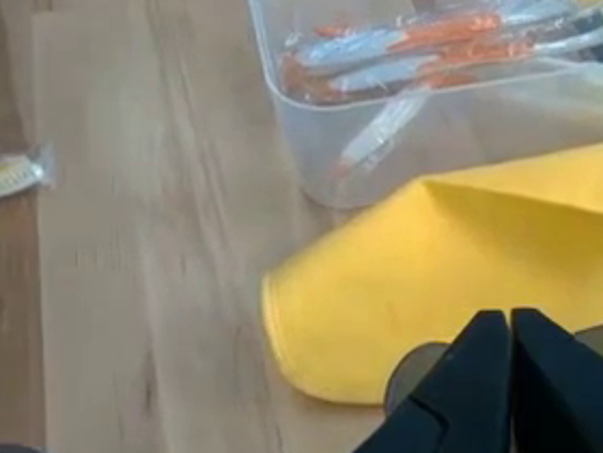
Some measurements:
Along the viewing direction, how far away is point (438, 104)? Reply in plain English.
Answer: The distance from the camera to point (438, 104) comes out to 33.5 centimeters.
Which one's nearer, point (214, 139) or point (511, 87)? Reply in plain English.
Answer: Between point (214, 139) and point (511, 87), the one that comes first in depth is point (511, 87).
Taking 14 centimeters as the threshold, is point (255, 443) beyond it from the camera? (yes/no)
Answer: Yes.
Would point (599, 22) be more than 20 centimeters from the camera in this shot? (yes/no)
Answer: Yes.
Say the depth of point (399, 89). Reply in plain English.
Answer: The z-distance from the camera to point (399, 89) is 35.9 centimeters.
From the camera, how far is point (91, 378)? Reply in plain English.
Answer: Seen from the camera, point (91, 378) lies at a depth of 31.7 centimeters.
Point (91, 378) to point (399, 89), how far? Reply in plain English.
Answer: Point (91, 378) and point (399, 89) sit about 19.6 centimeters from each other.
